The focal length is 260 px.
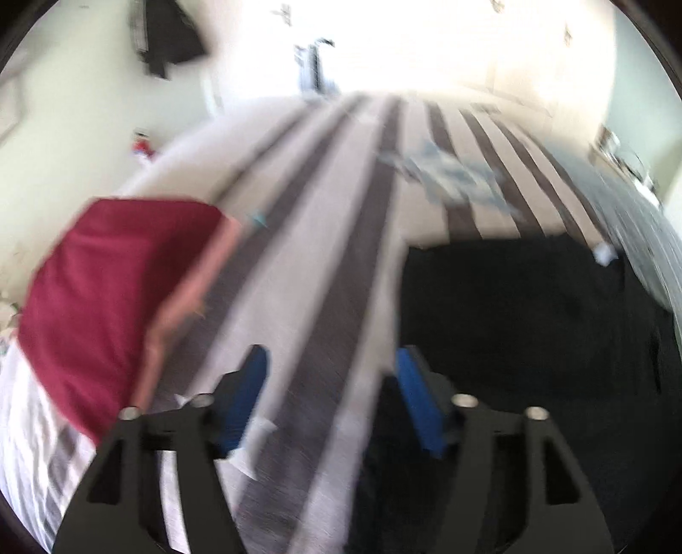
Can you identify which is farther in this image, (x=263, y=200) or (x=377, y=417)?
(x=263, y=200)

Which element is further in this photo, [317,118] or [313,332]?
[317,118]

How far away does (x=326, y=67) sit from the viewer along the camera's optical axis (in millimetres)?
1005

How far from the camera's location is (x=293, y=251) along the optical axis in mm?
259

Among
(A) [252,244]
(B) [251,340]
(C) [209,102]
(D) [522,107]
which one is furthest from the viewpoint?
(C) [209,102]

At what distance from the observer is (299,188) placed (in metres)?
0.330

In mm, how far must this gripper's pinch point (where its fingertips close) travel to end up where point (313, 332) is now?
73

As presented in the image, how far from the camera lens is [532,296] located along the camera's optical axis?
19.6 centimetres

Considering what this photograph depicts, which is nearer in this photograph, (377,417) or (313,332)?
(377,417)

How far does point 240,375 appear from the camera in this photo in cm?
8.9

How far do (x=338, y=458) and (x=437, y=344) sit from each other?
10.8cm

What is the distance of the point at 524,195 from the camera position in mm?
327

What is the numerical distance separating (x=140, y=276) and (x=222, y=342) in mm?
91

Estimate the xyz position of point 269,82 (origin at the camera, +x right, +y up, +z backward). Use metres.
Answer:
(-0.406, 1.228, -1.278)

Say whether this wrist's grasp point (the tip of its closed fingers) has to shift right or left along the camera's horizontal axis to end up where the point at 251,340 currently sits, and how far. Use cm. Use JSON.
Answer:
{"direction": "left", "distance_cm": 6.5}

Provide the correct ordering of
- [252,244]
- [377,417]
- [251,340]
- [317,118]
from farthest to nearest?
[317,118] → [252,244] → [251,340] → [377,417]

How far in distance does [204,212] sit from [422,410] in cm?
25.6

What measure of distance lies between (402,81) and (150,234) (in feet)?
4.319

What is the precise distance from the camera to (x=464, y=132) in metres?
0.481

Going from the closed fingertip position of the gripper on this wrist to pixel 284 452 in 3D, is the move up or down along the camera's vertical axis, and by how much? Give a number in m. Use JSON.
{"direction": "down", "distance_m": 0.081}

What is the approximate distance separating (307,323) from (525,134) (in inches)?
32.86

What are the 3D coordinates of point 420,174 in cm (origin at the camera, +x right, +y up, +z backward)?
(12.8, 15.2, -35.0)

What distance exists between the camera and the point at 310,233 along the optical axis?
275 millimetres

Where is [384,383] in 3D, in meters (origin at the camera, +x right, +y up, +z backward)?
(0.036, -0.075, -0.172)

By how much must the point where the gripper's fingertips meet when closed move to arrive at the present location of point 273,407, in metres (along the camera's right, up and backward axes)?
(-0.041, -0.056, -0.032)

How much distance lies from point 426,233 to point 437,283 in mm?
79

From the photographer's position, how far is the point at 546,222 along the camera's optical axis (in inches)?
11.24
